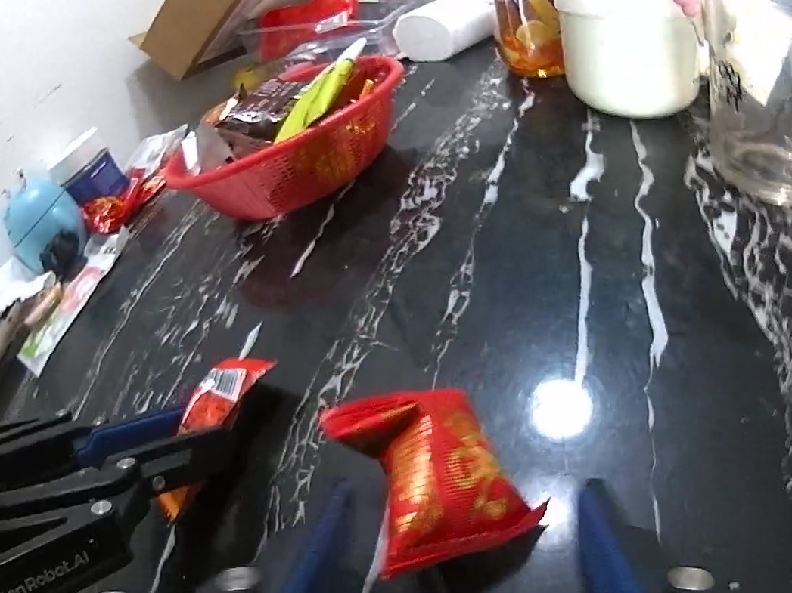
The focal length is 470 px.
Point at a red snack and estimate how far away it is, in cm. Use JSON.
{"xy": [451, 501], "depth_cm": 10.6}
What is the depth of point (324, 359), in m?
0.194
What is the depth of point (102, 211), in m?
0.349
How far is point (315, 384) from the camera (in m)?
0.186
